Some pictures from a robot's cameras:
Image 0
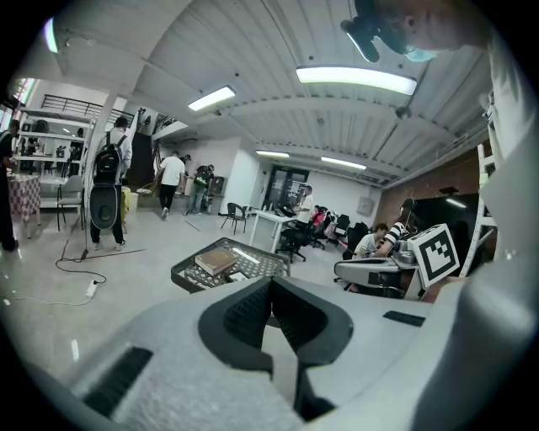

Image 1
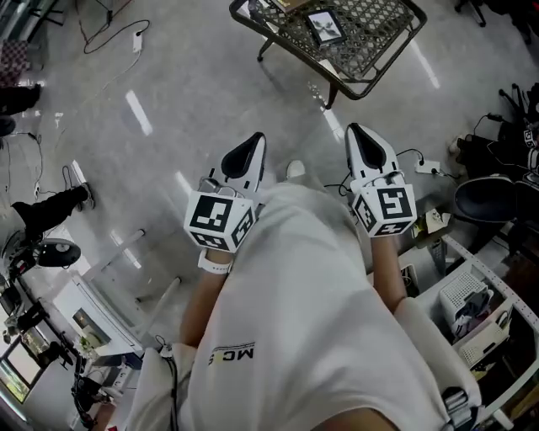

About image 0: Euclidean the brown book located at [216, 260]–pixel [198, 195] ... 10.8 feet
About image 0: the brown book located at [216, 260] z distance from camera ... 2.2 feet
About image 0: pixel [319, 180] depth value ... 15.7 feet
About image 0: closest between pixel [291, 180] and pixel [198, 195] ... Pixel [198, 195]
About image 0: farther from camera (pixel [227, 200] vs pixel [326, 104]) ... Pixel [227, 200]
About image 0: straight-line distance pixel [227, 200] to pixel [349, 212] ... 14.6 feet
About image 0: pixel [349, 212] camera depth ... 14.4 feet
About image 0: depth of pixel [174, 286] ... 3.4 feet
